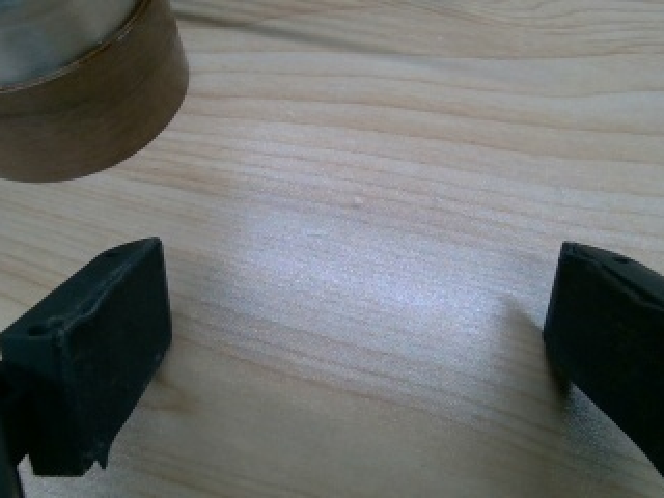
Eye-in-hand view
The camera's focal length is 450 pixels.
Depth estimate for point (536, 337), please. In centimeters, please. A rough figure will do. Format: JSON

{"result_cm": 10}

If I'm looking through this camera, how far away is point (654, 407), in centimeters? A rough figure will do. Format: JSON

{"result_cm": 7}

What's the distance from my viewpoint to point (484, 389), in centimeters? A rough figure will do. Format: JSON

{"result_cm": 10}

